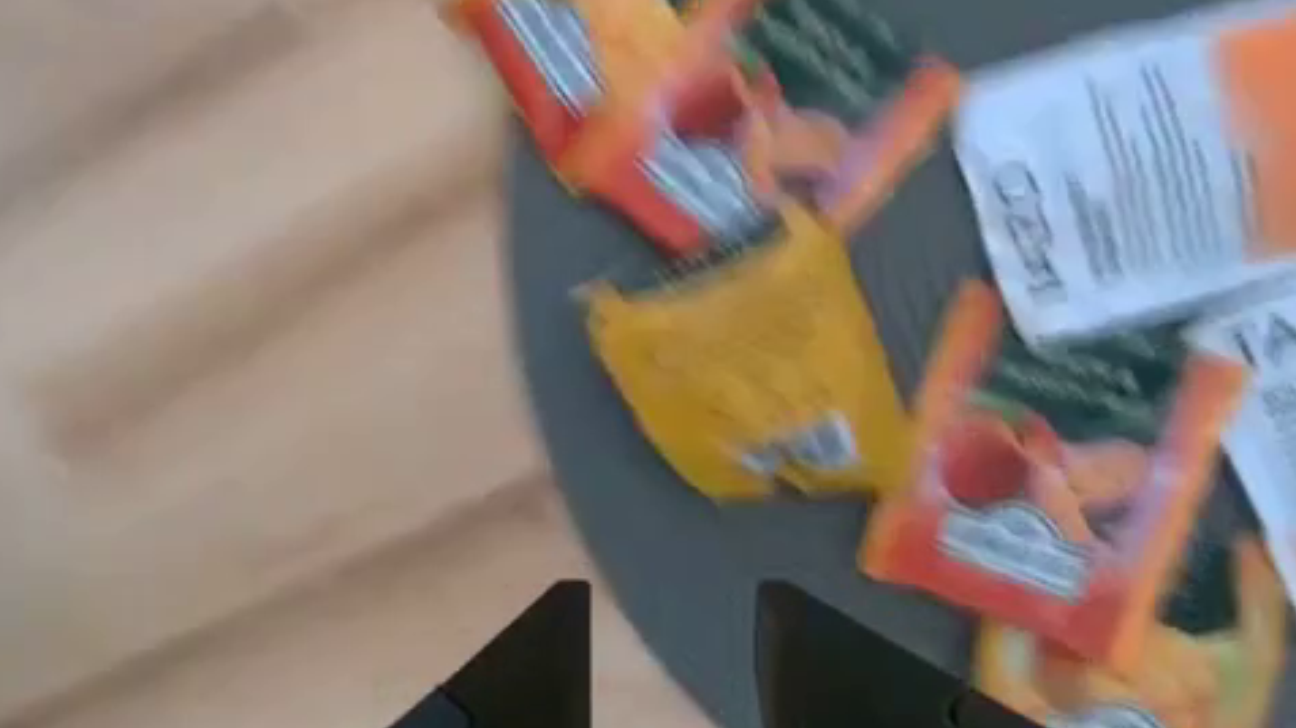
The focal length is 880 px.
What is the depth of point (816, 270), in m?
0.210
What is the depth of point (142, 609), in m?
0.256
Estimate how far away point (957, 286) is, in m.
0.212
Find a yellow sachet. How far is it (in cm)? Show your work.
Location: (737, 340)
Edge pixels: (639, 426), (875, 334)
Apparent size = √((875 - 639)² + (426 - 334)²) = 253 px
True size ≈ 6.0 cm
Depth = focal length · true size / apparent size = 880 · 6.0 / 253 = 20.9 cm
